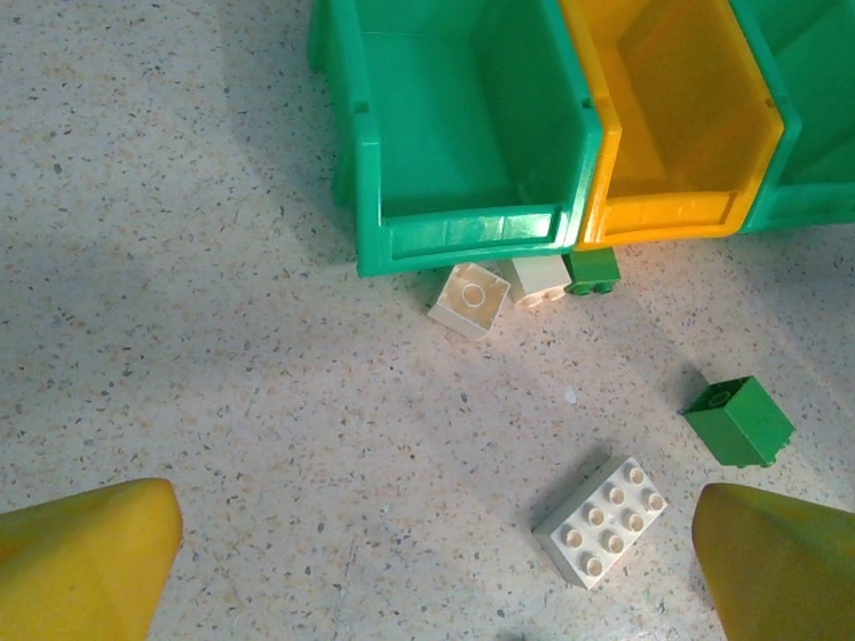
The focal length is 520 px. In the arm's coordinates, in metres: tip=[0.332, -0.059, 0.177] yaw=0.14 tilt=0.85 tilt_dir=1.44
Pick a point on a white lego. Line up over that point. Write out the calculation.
White lego: pixel (604, 521)
Where the gripper would land: (334, 504)
Gap right in the picture ≈ 0.129 m
Gap up in the picture ≈ -0.007 m
Picture right, in the arm's axes = (cos(yaw), sin(yaw)) = (cos(0.14), sin(0.14)) = (0.990, 0.140)
Picture up, in the arm's axes = (-sin(yaw), cos(yaw)) = (-0.140, 0.990)
Move = gap right * picture right + gap up * picture up = 0.129 * (0.990, 0.140) + (-0.007) * (-0.140, 0.990) = (0.129, 0.011) m
Target = tip + move = (0.332, -0.059) + (0.129, 0.011) = (0.461, -0.048) m
Distance to move = sqrt(0.129^2 + 0.011^2) = 0.129 m
Already lined up (within 0.02 m)? 0.129 >= 0.02, so no
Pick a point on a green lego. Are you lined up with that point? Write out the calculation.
Green lego: pixel (738, 419)
Where the gripper would land: (334, 504)
Gap right in the picture ≈ 0.212 m
Gap up in the picture ≈ 0.045 m
Picture right, in the arm's axes = (cos(yaw), sin(yaw)) = (cos(0.14), sin(0.14)) = (0.990, 0.140)
Picture up, in the arm's axes = (-sin(yaw), cos(yaw)) = (-0.140, 0.990)
Move = gap right * picture right + gap up * picture up = 0.212 * (0.990, 0.140) + 0.045 * (-0.140, 0.990) = (0.204, 0.074) m
Target = tip + move = (0.332, -0.059) + (0.204, 0.074) = (0.536, 0.015) m
Distance to move = sqrt(0.204^2 + 0.074^2) = 0.217 m
Lined up (within 0.02 m)? 0.217 >= 0.02, so no
